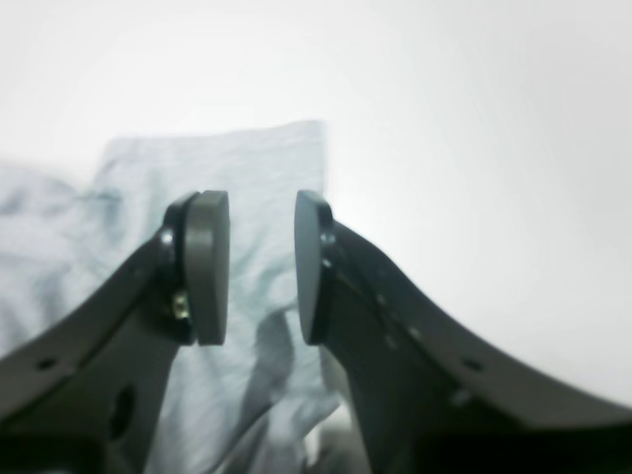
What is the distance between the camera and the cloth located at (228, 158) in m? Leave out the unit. 0.245
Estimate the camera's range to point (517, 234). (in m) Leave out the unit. 0.221
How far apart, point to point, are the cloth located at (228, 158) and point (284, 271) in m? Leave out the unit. 0.090
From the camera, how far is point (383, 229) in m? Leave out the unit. 0.225
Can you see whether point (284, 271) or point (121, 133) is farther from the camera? point (121, 133)
